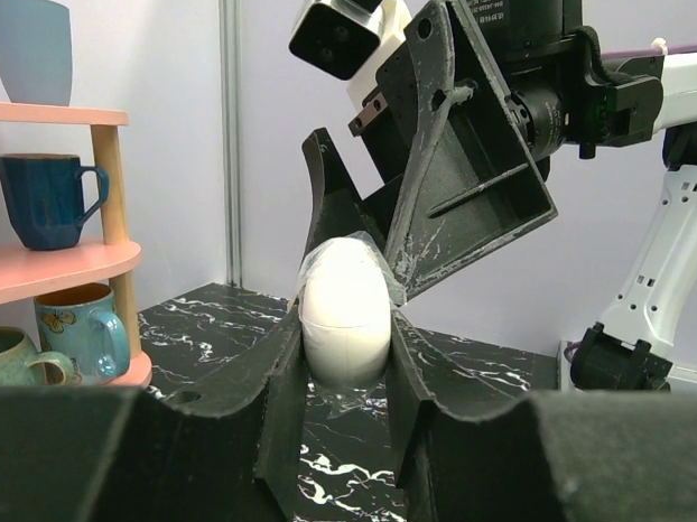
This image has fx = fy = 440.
| greater camera distance (the spot at pixel (3, 314), the spot at pixel (553, 397)) | spot at pixel (3, 314) |
| distance between the spot at pixel (597, 211) and the spot at pixel (644, 126) (centimeters) | 48 |
| the spot at pixel (597, 211) distance from lens (centimeters) | 72 |
